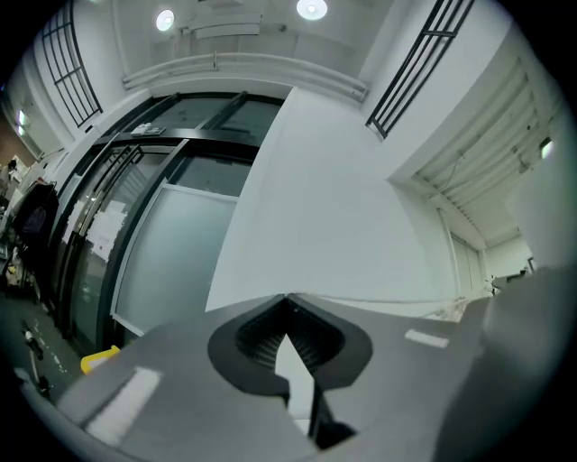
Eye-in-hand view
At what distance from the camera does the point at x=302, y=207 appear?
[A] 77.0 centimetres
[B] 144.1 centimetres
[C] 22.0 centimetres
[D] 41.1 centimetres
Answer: [A]
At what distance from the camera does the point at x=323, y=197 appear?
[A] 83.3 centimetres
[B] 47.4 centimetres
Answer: [A]
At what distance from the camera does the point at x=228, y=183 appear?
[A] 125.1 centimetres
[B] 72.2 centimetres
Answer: [A]
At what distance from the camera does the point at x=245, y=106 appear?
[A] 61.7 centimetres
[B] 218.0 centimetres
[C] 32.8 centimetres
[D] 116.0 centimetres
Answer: [B]
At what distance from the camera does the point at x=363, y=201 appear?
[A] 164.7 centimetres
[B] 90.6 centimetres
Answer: [B]
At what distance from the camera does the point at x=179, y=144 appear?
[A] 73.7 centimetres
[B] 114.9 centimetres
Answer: [B]
